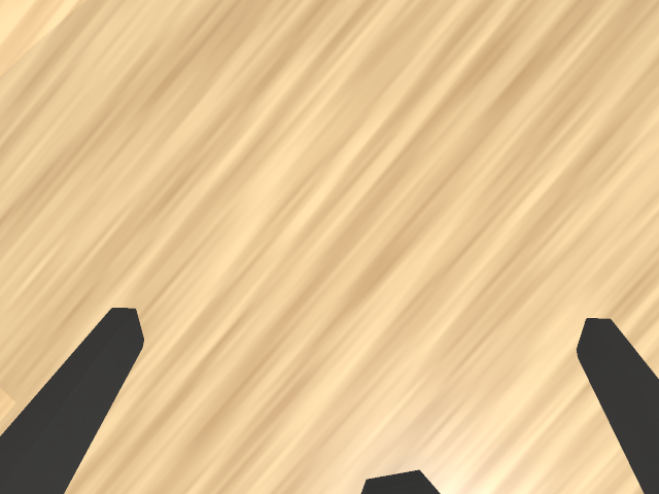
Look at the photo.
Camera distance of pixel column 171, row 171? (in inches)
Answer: About 5.3 in
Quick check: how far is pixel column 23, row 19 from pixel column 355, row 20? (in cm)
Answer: About 8.8 cm
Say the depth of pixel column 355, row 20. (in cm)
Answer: About 12.8 cm
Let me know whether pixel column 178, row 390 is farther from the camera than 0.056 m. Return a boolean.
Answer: True
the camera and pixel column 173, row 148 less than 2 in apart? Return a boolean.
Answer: False
